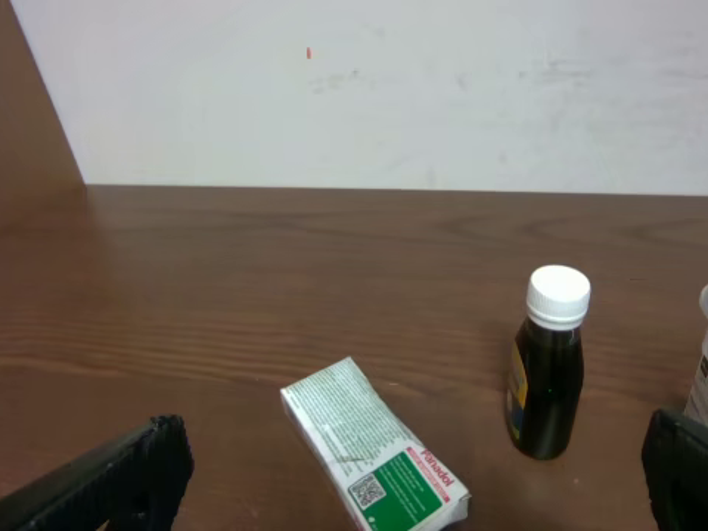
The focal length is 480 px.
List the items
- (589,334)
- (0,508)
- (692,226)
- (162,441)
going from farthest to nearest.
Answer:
(692,226) > (589,334) > (162,441) > (0,508)

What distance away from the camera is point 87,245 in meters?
0.56

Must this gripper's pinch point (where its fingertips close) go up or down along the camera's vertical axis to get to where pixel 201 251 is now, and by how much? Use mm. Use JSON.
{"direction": "up", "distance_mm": 49}

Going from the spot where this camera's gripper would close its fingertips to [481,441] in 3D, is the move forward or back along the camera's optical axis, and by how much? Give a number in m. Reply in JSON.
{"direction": "forward", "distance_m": 0.186}

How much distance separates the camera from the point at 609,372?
1.032 feet

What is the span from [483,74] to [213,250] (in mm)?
347

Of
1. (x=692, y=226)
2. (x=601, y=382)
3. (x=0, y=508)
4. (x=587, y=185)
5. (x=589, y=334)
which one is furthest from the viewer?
(x=587, y=185)

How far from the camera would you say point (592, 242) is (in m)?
0.46

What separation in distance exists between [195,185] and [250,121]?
0.435 ft

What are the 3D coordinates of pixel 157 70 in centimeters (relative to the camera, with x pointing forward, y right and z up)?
(60.2, -23.5, 23.5)

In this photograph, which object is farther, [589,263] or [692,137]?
[692,137]

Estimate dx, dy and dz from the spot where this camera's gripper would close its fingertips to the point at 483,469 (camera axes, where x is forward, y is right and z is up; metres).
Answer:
(0.170, 0.064, -0.082)

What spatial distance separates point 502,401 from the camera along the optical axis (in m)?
0.30

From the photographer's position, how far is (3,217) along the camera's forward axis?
0.61 m

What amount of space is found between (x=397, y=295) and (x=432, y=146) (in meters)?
0.23

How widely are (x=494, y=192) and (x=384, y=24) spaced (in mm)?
232

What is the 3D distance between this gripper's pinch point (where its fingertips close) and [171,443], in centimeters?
4.5

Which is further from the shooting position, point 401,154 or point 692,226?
point 401,154

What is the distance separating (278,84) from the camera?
57.6 cm

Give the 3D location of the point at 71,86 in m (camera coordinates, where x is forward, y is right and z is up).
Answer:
(0.642, -0.354, 0.226)

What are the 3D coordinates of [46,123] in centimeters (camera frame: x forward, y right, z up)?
(65.7, -39.3, 18.3)

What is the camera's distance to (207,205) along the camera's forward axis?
24.42 inches

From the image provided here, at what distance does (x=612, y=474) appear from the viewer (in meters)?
0.25

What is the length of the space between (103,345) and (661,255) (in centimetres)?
49.8

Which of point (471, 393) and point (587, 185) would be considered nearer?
point (471, 393)

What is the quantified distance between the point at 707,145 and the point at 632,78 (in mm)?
120

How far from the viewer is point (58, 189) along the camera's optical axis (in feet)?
2.24
